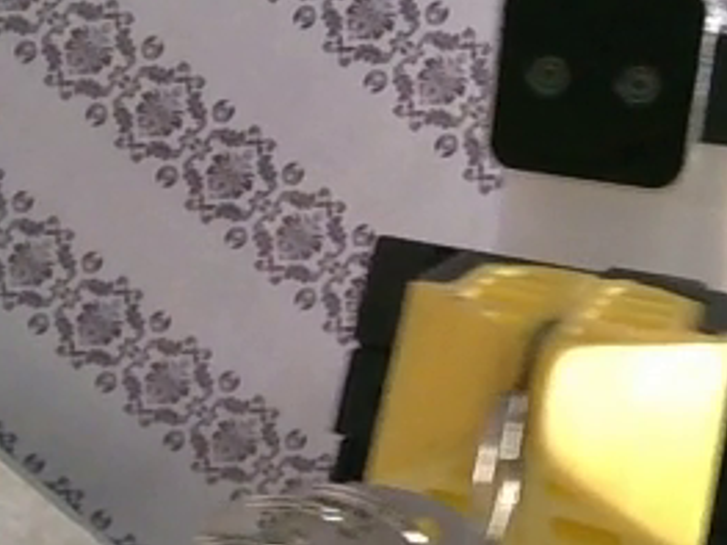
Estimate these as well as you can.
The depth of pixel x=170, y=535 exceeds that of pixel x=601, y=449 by 59.4 centimetres.
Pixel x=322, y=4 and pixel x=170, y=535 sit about 36.9 centimetres from each other.
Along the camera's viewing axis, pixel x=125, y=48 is 67.8 centimetres out.
